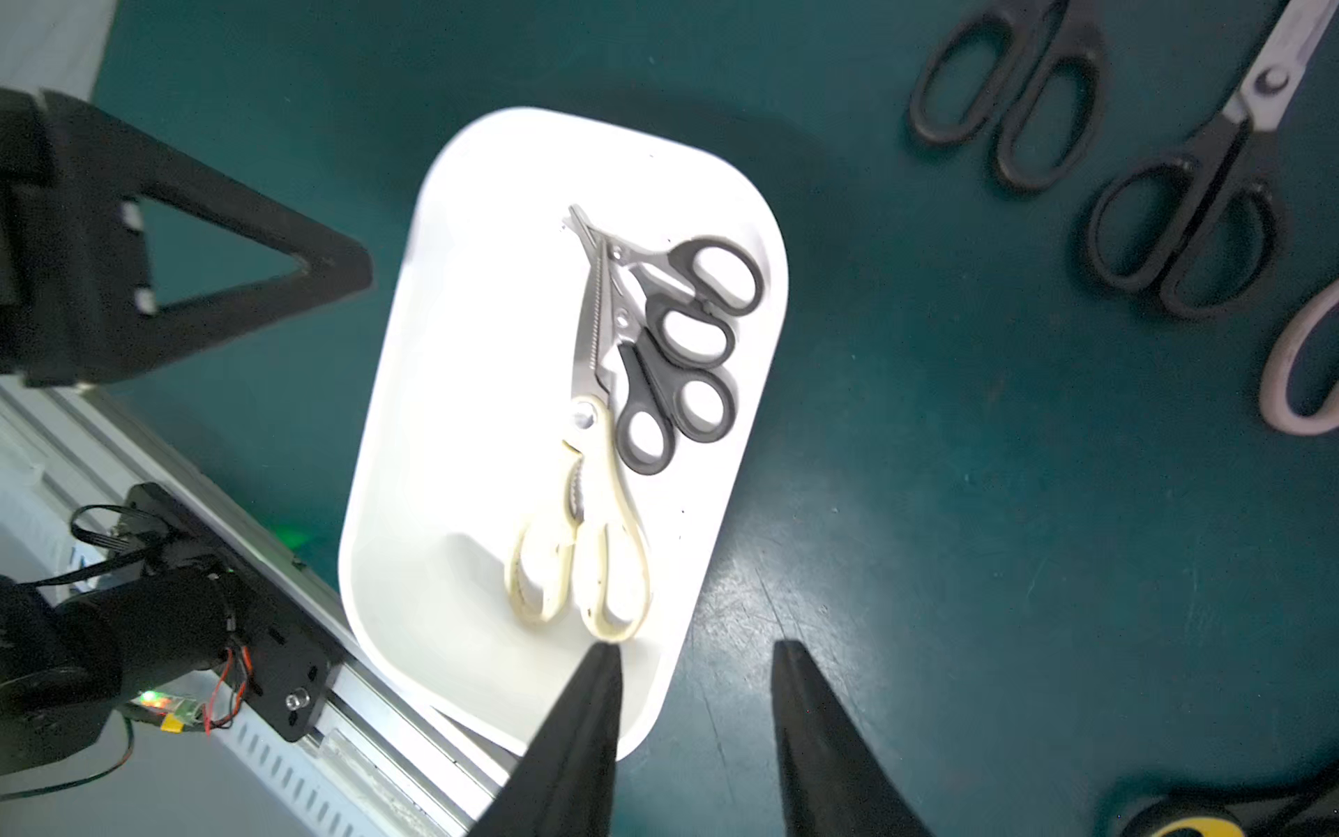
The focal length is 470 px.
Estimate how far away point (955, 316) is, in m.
0.220
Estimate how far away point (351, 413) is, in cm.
29.9
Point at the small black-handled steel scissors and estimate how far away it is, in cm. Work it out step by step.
Location: (1076, 50)
Edge pixels: (947, 37), (1101, 117)
Size in pixels = √((1101 - 947)² + (117 - 37)²) = 174 px
Physical size ≈ 7.3 cm
Depth = focal length × physical size / size in pixels = 470 × 7.3 / 174 = 19.7 cm
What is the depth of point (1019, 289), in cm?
21.4
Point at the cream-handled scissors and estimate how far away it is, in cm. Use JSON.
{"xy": [569, 533], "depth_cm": 25.4}
